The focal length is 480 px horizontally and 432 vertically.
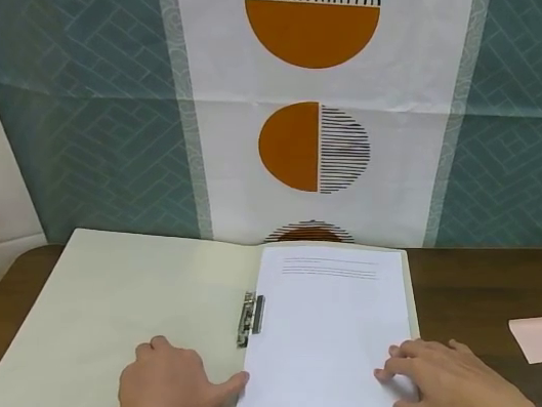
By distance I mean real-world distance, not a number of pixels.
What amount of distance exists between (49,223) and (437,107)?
1.989 ft

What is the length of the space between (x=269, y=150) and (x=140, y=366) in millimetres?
344

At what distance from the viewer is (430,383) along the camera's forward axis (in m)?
0.464

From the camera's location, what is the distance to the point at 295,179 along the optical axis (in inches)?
27.77

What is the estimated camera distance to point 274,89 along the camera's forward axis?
63.8 centimetres

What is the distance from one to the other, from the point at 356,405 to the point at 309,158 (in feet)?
1.201

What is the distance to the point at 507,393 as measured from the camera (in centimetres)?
41.0

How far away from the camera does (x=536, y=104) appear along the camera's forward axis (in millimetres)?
600

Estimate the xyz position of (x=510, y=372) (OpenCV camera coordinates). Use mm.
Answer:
(297, 234, 546)

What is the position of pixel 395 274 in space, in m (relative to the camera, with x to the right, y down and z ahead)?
(0.183, 0.115, 0.690)

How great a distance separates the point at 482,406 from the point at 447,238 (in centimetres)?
36.9

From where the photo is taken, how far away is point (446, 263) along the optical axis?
72.1cm

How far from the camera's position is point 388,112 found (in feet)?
2.074

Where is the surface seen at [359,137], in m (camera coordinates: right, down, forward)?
(0.120, -0.100, 0.661)

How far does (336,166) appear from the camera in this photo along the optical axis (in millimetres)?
689

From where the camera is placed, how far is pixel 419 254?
0.741 meters

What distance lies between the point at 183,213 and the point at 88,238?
5.72 inches
